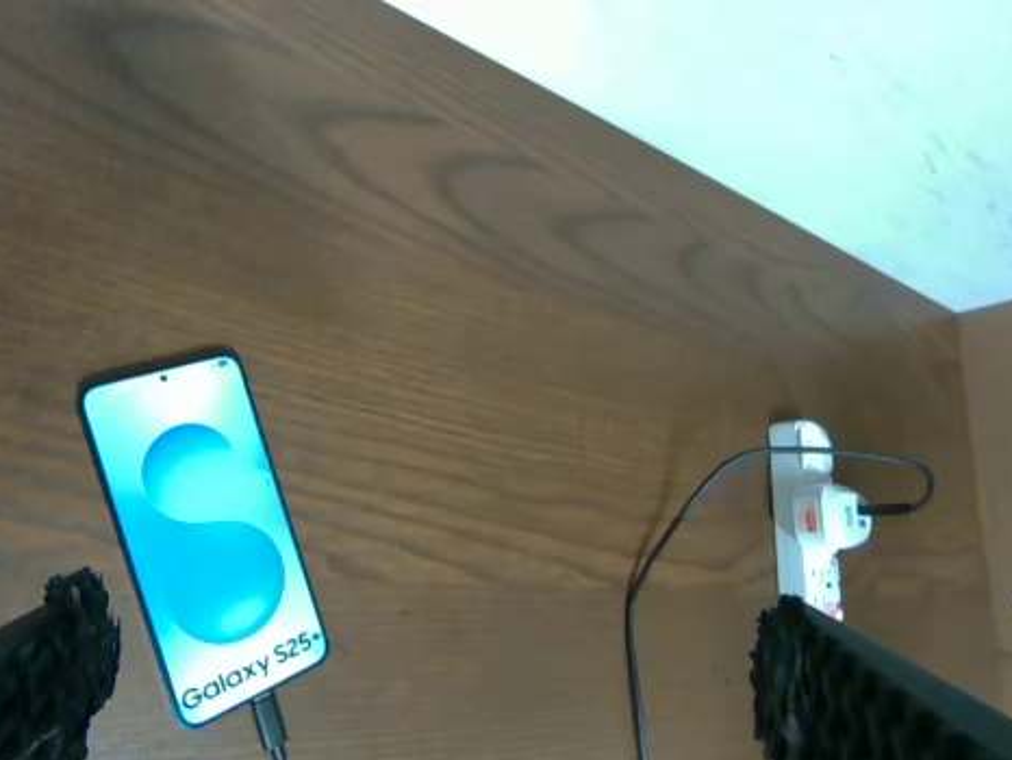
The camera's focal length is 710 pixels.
(1) For a two-finger grasp, how wide is the phone at pixel [185, 470]?
a: 0.073 metres
b: 0.203 metres
c: 0.145 metres
d: 0.103 metres
Solution: a
(2) What's the physical length of the phone at pixel [185, 470]?
a: 0.158 metres
b: 0.088 metres
Solution: a
(3) checking depth order, the white adapter at pixel [824, 524] or the phone at pixel [185, 470] nearer the camera?
a: the white adapter
b: the phone
Solution: b
